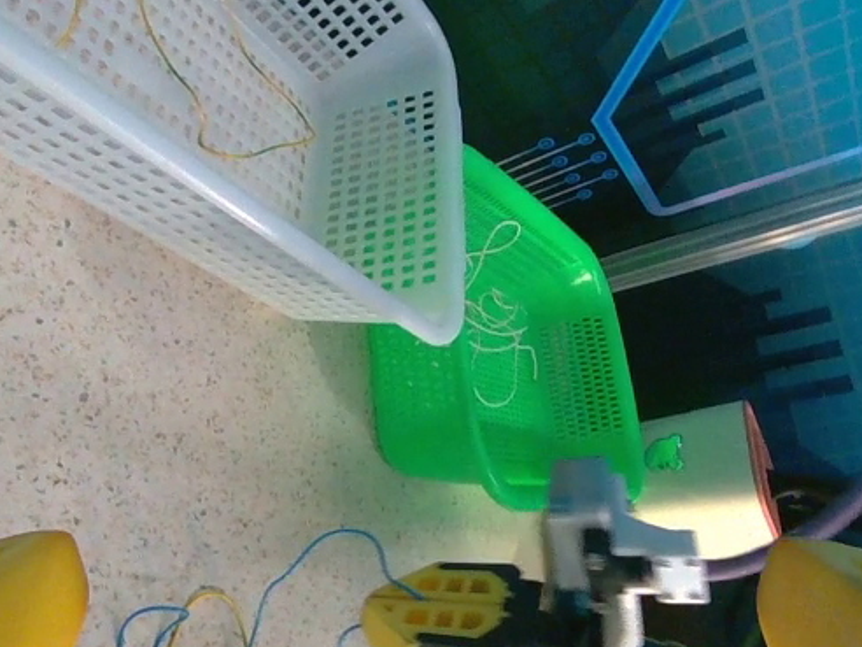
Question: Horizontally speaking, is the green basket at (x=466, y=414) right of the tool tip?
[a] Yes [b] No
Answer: a

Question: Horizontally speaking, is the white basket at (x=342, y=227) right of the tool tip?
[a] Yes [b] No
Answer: b

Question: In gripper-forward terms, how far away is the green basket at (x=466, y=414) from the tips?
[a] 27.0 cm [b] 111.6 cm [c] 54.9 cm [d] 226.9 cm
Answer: a

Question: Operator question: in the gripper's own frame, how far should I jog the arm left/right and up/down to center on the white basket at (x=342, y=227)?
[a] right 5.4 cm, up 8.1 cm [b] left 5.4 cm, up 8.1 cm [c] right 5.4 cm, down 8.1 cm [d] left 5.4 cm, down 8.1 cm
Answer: d

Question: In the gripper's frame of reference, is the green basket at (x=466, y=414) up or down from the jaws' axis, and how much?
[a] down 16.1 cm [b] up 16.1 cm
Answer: a

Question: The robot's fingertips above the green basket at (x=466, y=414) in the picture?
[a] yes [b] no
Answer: b

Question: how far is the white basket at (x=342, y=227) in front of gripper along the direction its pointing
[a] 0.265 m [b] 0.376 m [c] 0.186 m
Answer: b

